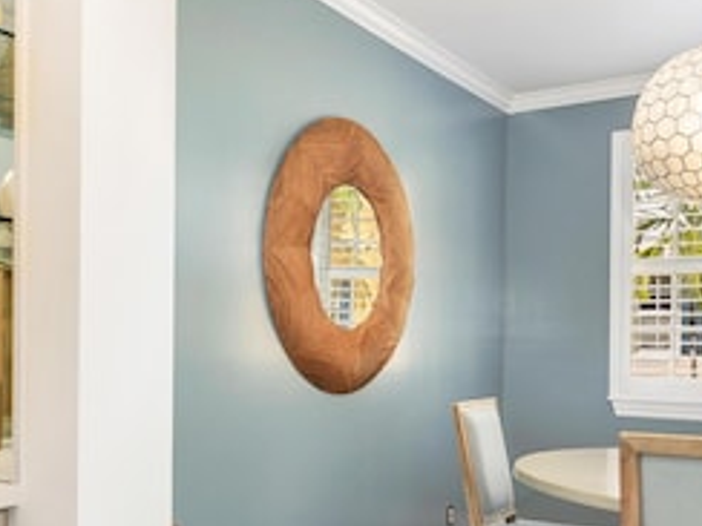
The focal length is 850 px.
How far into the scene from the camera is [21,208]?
1472 millimetres

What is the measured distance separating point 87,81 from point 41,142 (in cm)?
14

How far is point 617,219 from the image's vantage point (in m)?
4.80

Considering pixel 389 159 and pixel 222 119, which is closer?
pixel 222 119

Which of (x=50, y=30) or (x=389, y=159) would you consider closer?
(x=50, y=30)

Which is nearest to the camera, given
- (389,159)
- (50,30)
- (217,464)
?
(50,30)

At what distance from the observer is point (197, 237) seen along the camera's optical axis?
288 centimetres

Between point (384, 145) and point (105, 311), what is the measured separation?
266 cm

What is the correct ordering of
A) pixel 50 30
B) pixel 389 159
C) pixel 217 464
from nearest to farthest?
pixel 50 30
pixel 217 464
pixel 389 159

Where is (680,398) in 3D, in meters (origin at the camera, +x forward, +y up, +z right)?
(4.54, -0.73, 1.71)

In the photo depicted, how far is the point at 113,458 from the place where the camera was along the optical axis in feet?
4.65

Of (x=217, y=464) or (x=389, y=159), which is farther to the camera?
(x=389, y=159)

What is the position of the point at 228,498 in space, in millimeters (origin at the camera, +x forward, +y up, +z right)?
(2907, -842, -440)

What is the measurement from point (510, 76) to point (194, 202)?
2496 mm

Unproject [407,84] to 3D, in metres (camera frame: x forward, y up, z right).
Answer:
(4.16, 0.82, 0.25)

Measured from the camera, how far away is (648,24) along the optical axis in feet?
13.3

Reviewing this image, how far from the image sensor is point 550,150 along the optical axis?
16.5 ft

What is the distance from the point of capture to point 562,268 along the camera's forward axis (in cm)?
493

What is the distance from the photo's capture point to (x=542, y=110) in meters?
5.09

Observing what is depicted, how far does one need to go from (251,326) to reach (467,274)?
1.86m

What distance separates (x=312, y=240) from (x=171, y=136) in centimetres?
181

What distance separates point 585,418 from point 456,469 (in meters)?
0.83

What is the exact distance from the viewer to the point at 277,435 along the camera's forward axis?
10.4 feet
